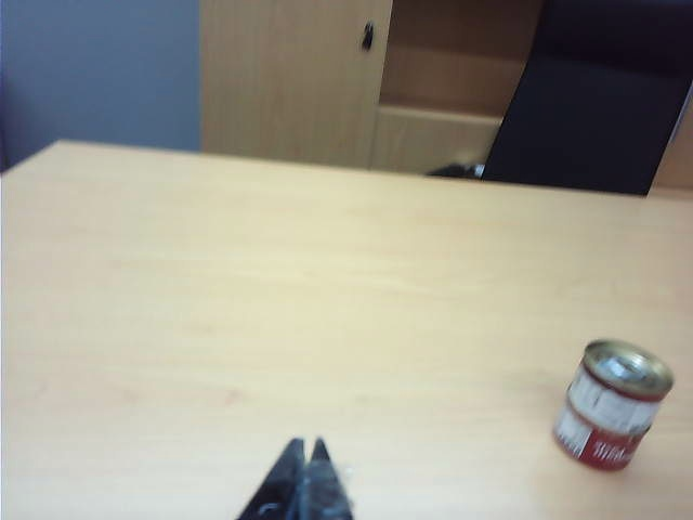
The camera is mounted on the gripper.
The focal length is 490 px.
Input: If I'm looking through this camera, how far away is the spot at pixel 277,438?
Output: 12.9 inches.
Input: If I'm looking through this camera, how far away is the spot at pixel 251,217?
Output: 25.8 inches.
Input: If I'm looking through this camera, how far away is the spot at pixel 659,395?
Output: 12.4 inches.
